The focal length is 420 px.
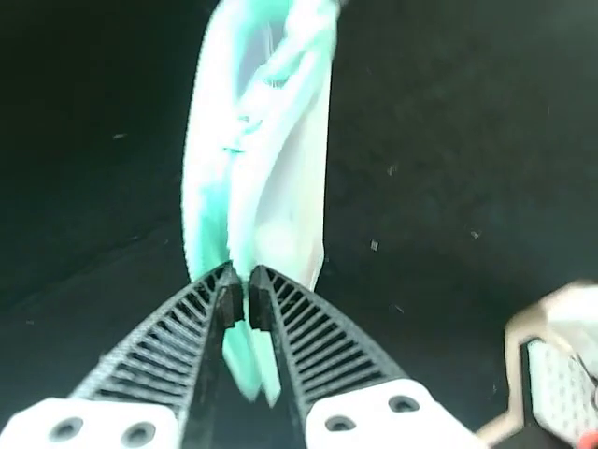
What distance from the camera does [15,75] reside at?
0.364 metres

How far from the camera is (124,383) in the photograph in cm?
8.6

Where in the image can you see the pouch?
[272, 168]

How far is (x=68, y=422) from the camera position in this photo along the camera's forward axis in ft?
0.238
